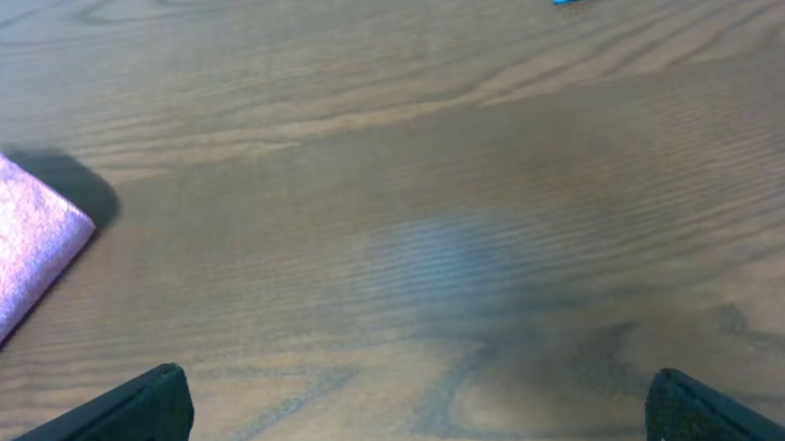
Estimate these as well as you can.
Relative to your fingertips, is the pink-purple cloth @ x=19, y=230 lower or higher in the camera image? Higher.
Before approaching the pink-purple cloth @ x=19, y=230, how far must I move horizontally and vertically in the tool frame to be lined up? Left 26.3 cm, down 5.8 cm.
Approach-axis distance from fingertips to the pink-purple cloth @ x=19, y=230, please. Around 21.0 cm.
